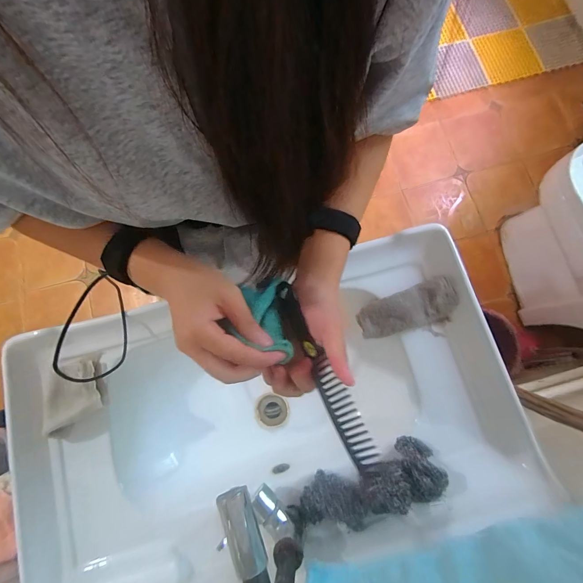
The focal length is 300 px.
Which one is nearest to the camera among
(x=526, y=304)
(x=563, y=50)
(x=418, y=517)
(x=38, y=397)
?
(x=418, y=517)

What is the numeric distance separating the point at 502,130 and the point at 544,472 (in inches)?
57.00

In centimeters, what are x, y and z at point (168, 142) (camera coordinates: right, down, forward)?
(-9.0, -10.8, 21.8)

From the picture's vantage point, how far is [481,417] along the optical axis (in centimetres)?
49.4

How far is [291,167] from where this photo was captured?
0.248 m

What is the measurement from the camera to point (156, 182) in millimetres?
233

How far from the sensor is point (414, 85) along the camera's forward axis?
0.260 m

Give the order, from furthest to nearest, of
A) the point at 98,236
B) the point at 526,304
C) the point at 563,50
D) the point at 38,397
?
the point at 563,50
the point at 526,304
the point at 38,397
the point at 98,236

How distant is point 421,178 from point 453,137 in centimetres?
22.8

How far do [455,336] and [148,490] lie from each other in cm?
58.7

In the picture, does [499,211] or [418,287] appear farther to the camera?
[499,211]

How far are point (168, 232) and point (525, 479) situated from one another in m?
0.614

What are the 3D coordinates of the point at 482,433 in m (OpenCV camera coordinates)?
(0.312, 0.232, 0.491)

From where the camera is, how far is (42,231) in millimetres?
294

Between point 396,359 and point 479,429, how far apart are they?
16.6 cm

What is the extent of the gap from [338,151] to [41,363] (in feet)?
1.960

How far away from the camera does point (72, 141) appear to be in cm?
18.7

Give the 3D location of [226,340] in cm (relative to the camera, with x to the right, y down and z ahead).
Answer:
(-5.3, 3.9, 24.0)

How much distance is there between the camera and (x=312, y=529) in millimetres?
476

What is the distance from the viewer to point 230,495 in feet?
0.907

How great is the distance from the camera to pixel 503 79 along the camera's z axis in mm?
1354

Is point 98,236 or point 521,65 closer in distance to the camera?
point 98,236

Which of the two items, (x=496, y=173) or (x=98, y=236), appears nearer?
(x=98, y=236)
